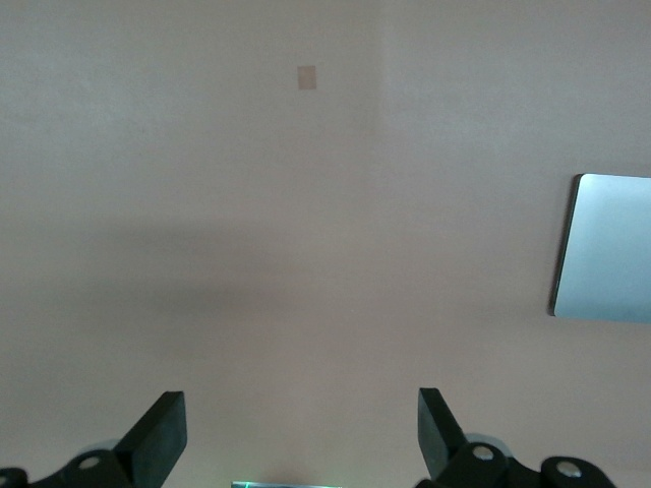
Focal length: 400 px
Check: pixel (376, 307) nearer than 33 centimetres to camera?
No
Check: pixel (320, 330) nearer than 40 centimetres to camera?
No
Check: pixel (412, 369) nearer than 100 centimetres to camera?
Yes
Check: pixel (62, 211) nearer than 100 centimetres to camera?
Yes
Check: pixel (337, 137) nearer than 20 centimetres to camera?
No
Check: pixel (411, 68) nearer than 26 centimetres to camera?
No
